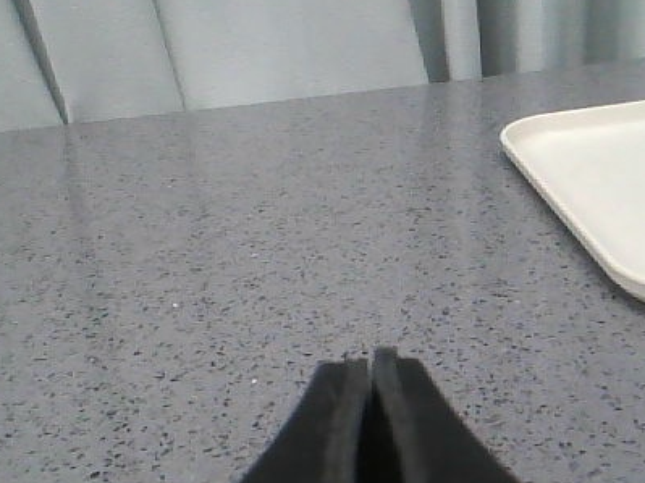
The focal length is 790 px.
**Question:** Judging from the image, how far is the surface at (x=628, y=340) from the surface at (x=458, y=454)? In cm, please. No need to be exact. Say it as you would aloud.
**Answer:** Twenty centimetres

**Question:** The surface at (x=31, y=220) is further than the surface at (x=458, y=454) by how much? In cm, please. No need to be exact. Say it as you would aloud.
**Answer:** Thirty-five centimetres

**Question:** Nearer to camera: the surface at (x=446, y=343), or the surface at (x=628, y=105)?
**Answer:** The surface at (x=446, y=343)

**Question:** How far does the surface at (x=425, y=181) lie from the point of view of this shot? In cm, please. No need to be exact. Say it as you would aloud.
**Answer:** Forty-two centimetres

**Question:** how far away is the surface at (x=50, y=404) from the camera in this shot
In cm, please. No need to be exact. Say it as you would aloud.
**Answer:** Twenty-seven centimetres

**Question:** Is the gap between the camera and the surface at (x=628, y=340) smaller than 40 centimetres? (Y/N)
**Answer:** Y

